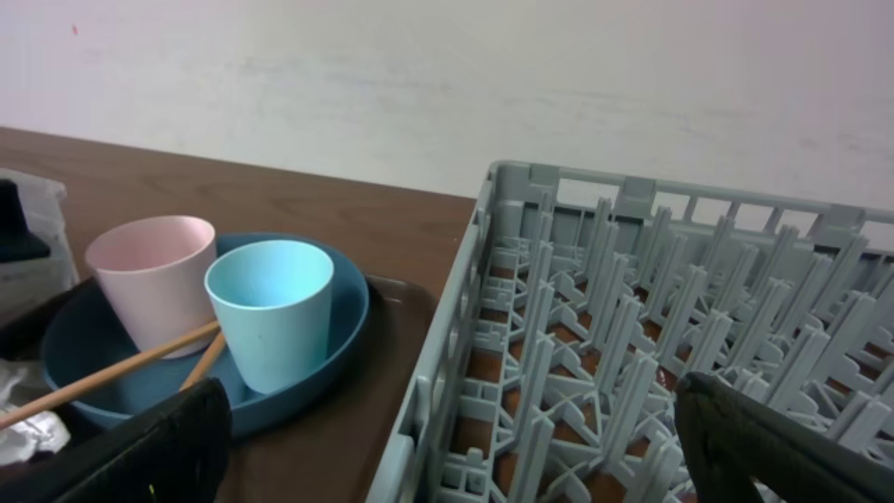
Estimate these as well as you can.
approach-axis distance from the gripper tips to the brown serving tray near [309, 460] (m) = 0.12
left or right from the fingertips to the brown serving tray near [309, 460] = left
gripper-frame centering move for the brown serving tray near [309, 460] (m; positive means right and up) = [-0.08, -0.15]
